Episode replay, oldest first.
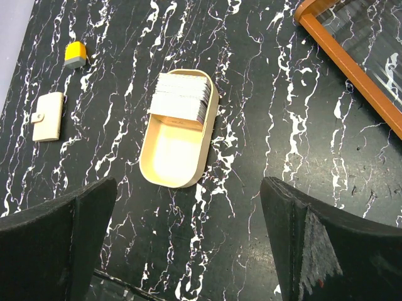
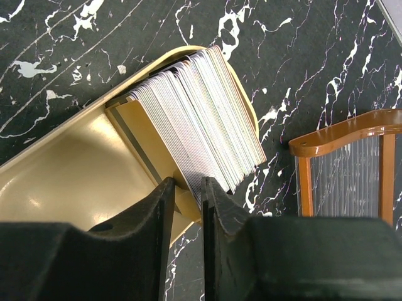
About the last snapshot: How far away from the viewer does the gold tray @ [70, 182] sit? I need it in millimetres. Approximately 165 mm.
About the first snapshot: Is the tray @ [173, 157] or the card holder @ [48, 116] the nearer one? The tray is in front.
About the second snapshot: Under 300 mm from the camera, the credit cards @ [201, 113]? Yes.
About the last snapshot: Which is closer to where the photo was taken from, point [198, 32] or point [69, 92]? Point [69, 92] is in front.
